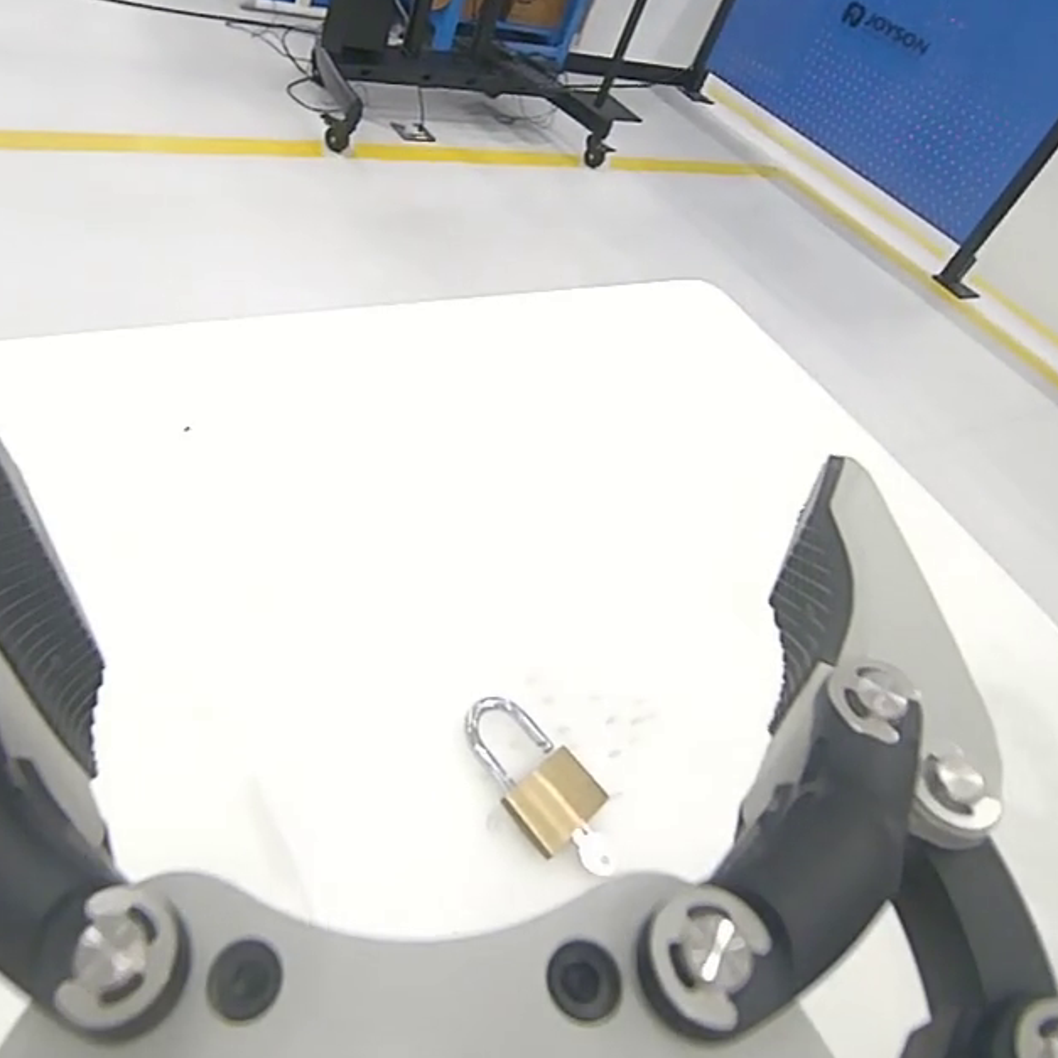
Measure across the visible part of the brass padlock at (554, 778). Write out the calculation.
Real size ~ 4.4 cm
Edges: (510, 812), (578, 760)
Size in the image = sqrt((578 - 510)**2 + (812 - 760)**2) = 86 px
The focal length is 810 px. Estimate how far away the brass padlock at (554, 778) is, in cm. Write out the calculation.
Depth = focal length * real size / size in the image = 810 * 4.4 / 86 = 41.4 cm
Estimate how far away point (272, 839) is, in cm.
34.3
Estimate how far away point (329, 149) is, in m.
2.34
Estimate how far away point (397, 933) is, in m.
0.33
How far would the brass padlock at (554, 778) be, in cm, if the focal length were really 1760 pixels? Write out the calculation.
Depth = focal length * real size / size in the image = 1760 * 4.4 / 86 = 90.0 cm
